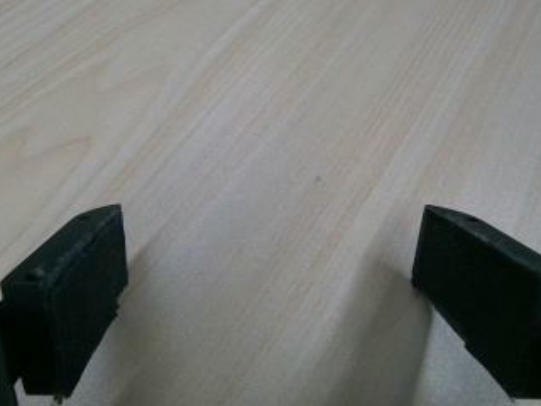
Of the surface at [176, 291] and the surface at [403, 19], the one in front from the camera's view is the surface at [176, 291].
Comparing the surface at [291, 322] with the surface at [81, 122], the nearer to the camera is the surface at [291, 322].
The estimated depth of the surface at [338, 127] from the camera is 13.2 centimetres.
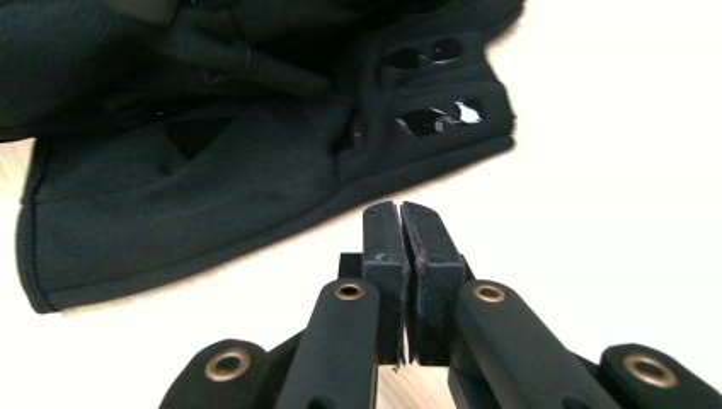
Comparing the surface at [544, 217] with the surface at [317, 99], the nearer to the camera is the surface at [544, 217].
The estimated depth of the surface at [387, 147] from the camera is 14.4 centimetres.
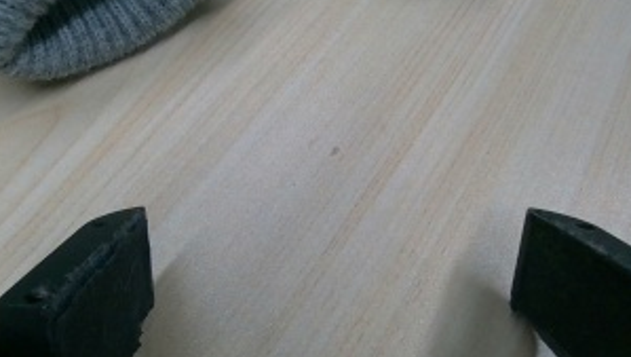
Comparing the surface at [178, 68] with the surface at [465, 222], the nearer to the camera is the surface at [465, 222].
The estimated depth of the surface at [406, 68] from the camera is 14.0 centimetres.
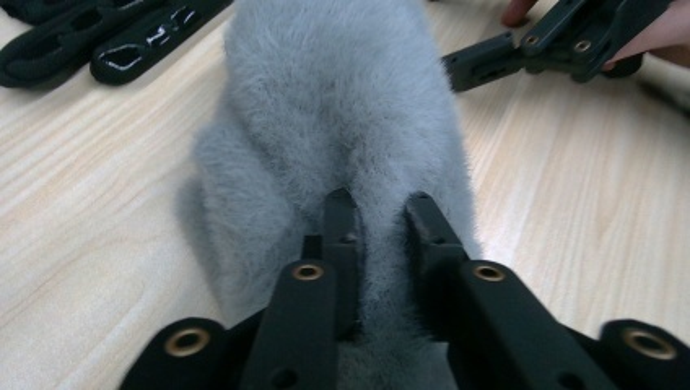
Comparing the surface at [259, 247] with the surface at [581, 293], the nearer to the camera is the surface at [259, 247].
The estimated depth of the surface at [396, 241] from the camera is 9.2 centimetres.
